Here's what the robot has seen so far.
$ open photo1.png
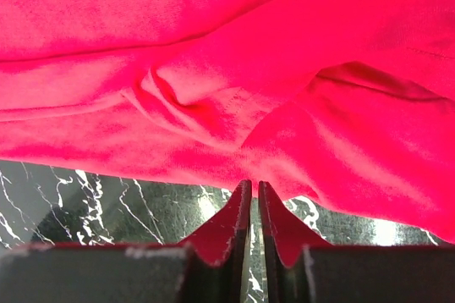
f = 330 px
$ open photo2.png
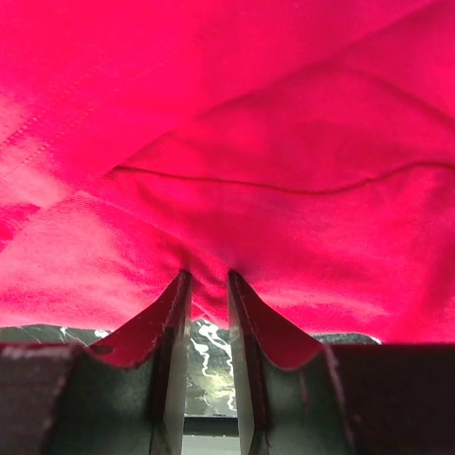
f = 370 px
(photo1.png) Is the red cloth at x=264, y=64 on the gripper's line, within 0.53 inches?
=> No.
